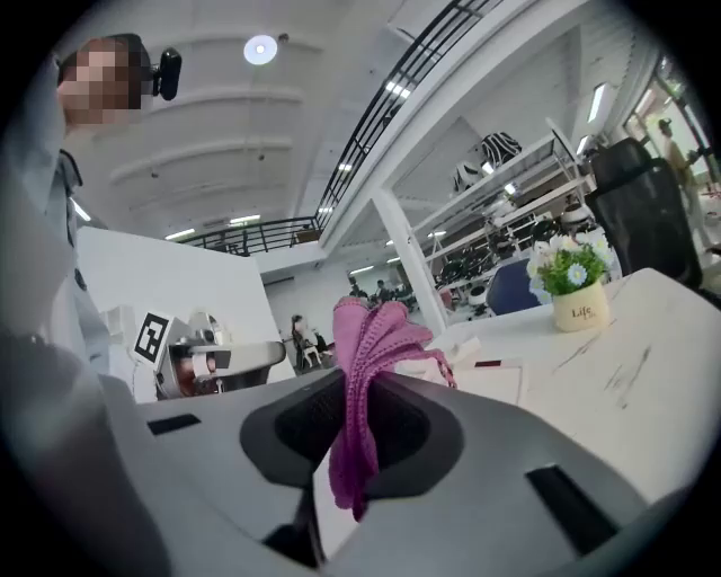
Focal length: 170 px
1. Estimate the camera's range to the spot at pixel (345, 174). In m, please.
3.25
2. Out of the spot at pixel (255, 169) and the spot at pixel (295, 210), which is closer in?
spot at pixel (255, 169)
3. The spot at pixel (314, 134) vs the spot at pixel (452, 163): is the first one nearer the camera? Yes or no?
no
